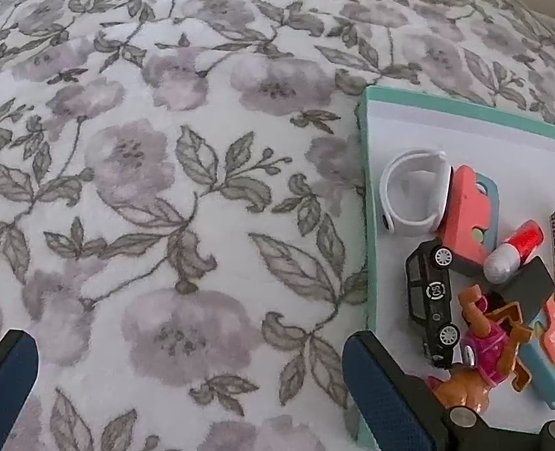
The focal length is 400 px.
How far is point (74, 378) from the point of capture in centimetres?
19.7

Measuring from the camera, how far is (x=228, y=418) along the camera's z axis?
200 mm

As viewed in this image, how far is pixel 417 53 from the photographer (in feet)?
1.11

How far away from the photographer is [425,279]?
0.695 ft

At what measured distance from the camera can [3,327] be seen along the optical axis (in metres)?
0.20

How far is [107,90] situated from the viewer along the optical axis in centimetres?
29.3

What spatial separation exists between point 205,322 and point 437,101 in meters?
0.23

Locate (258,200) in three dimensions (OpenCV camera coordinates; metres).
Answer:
(-0.012, -0.016, 0.260)

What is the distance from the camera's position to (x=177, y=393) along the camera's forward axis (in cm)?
20.3

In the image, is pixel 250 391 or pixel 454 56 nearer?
pixel 250 391

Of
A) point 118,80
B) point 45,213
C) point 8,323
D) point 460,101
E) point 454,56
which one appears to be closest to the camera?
point 8,323

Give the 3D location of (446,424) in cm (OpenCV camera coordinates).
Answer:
(4.0, 4.3, 7.5)

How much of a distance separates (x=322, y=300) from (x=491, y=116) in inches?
8.11

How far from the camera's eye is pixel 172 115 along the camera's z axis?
28.6 centimetres

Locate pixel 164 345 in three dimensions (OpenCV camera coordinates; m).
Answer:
(-0.063, 0.070, 0.214)

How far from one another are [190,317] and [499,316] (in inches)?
6.96

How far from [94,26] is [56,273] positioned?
0.26 metres

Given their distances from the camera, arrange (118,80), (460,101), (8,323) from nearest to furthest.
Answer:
(8,323) → (460,101) → (118,80)

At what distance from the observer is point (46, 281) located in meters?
0.22

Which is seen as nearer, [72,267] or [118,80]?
[72,267]

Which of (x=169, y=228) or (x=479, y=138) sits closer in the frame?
(x=169, y=228)

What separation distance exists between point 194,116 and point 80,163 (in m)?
0.09

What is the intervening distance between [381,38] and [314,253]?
0.754 feet
